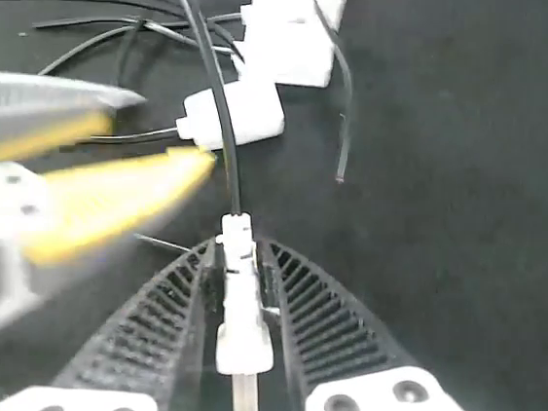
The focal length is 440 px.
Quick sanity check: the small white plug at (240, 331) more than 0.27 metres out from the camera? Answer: no
